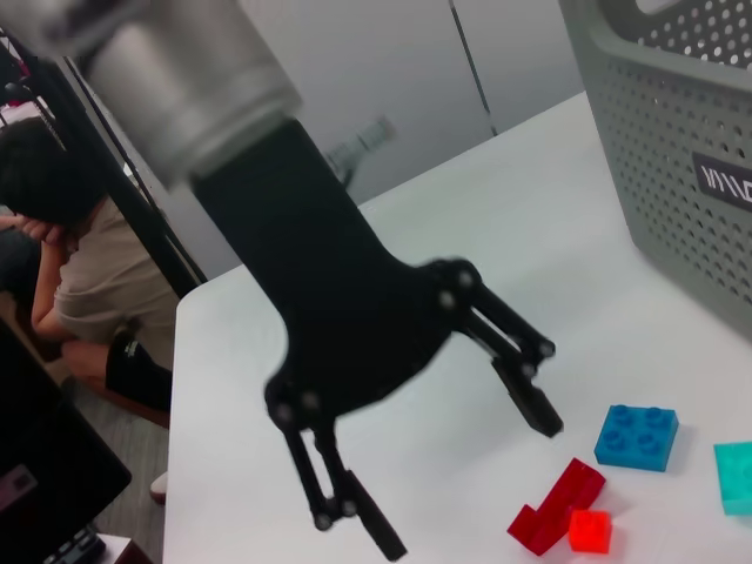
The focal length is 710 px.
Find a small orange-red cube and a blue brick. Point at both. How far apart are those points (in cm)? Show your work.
Small orange-red cube: at (589, 531), depth ≈ 31.3 cm
Blue brick: at (636, 437), depth ≈ 33.9 cm
Offset in the image plane ≈ 4.6 cm
Depth offset = 33.9 − 31.3 = 2.6 cm
Distance = √(offset in the image plane² + depth offset²) = √(4.6² + 2.6²) = 5.3 cm
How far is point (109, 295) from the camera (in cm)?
136.8
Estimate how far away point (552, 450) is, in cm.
36.6
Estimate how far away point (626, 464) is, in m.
0.34
